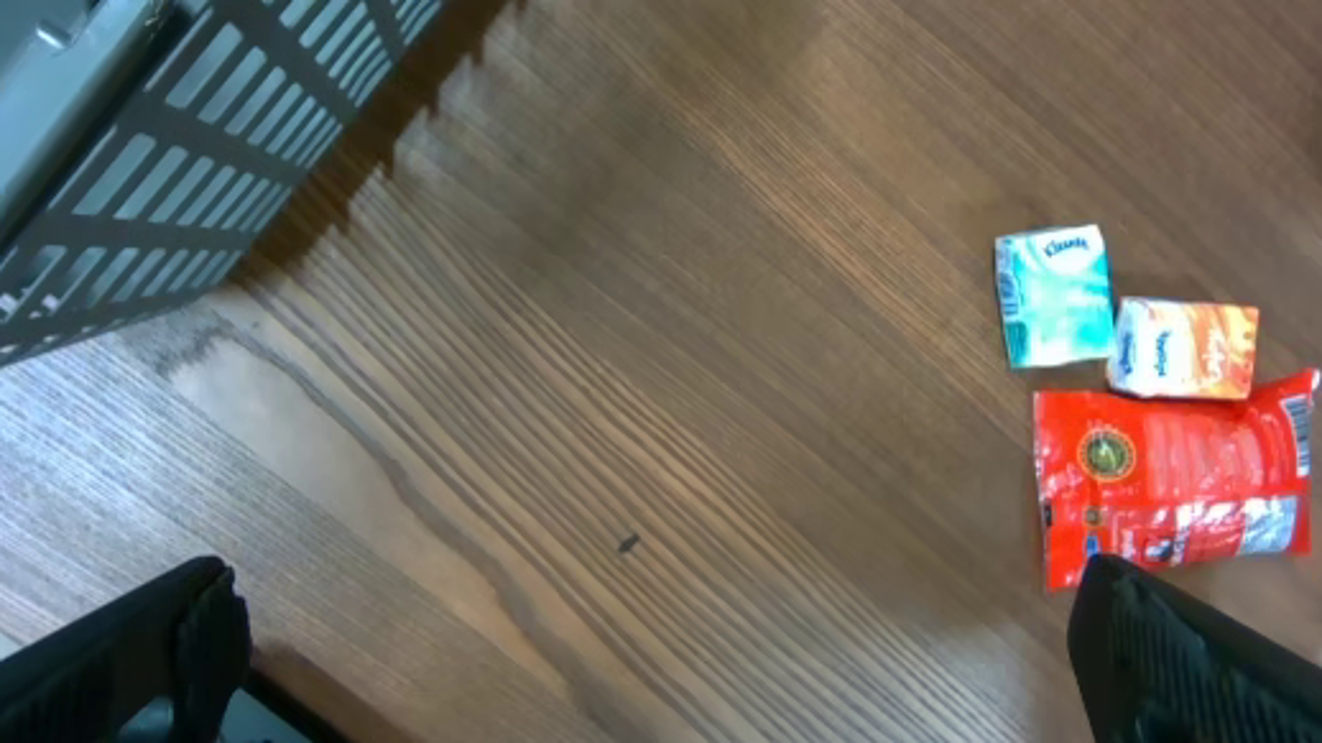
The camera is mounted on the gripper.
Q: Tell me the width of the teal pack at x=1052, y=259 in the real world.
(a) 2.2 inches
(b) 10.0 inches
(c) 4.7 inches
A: (a)
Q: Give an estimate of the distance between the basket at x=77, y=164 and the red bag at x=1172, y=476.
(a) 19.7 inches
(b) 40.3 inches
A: (a)
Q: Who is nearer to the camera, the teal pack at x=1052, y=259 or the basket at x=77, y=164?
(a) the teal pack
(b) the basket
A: (b)
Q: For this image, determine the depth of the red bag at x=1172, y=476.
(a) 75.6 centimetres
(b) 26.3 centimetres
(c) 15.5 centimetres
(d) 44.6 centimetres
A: (d)
